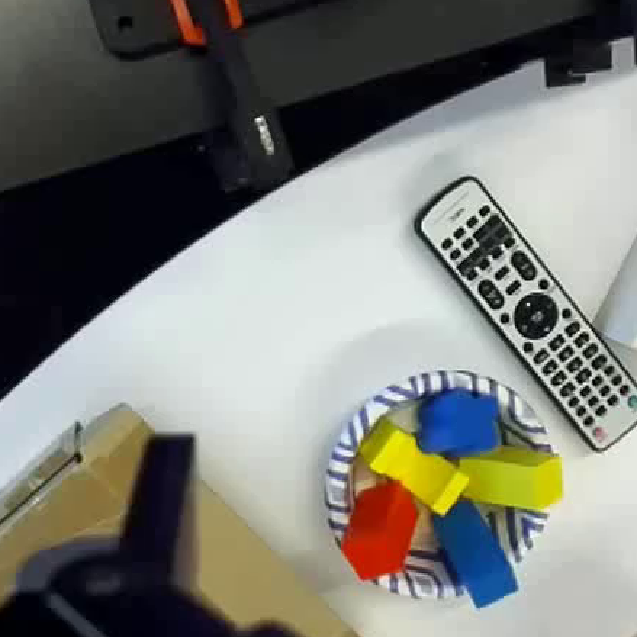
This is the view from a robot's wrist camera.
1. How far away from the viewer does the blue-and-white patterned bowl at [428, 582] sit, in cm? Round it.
Around 69 cm.
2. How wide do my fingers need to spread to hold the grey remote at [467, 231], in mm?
Around 49 mm.
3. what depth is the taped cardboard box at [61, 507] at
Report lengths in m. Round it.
Around 0.61 m.
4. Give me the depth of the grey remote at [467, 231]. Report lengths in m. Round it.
Around 0.66 m.
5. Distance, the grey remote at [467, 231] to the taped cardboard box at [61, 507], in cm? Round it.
Around 30 cm.
